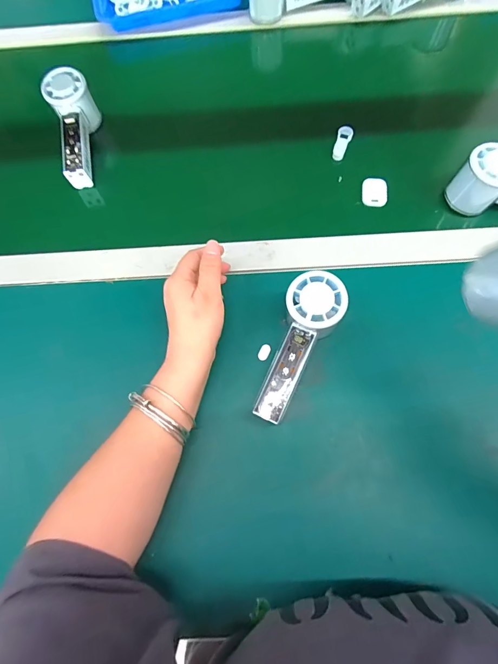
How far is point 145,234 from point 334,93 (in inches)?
17.33

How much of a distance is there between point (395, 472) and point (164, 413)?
237 mm

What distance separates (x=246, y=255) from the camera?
0.421 metres

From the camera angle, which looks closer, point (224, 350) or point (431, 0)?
point (224, 350)

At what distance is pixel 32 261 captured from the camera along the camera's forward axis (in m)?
0.425

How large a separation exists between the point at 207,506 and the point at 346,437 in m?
0.152

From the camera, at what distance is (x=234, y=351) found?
1.241ft

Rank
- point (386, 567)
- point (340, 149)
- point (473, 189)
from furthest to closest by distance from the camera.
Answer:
point (340, 149)
point (473, 189)
point (386, 567)

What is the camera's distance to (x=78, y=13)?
0.623m

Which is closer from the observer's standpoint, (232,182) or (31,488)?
(31,488)

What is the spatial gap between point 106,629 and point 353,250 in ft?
1.309

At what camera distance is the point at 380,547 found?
32.2cm

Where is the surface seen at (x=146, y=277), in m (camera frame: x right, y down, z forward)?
(-0.124, -0.066, 0.425)

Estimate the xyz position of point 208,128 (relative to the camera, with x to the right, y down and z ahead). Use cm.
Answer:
(-6.8, -34.0, 58.7)

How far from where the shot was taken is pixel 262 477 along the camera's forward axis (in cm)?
35.0

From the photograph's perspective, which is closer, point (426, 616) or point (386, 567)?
point (426, 616)

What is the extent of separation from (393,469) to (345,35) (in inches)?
26.43

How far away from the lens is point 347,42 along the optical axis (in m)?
0.590

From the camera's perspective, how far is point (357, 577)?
1.033ft

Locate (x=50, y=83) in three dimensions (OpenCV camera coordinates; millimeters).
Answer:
(-258, -323, 456)

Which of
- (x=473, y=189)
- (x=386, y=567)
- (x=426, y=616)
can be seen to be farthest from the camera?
(x=473, y=189)

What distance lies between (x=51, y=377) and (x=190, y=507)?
8.79 inches

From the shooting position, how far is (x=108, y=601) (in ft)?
0.761
